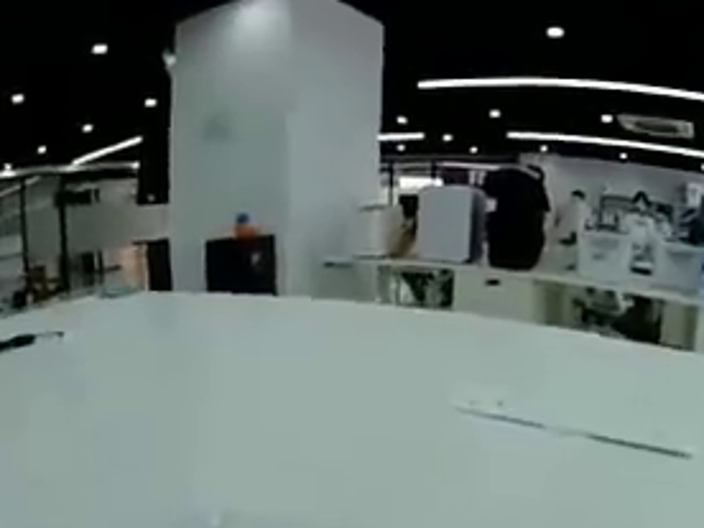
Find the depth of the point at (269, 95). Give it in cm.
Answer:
311.3 centimetres or so.
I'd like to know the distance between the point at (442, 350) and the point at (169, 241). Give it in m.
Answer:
Around 2.886 metres, point to point.
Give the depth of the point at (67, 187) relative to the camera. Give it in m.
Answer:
Approximately 5.996 metres.
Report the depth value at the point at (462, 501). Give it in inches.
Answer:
Somewhere near 15.9 inches.
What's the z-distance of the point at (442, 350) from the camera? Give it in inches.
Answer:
It's roughly 36.5 inches from the lens.
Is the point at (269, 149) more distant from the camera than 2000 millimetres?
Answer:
Yes
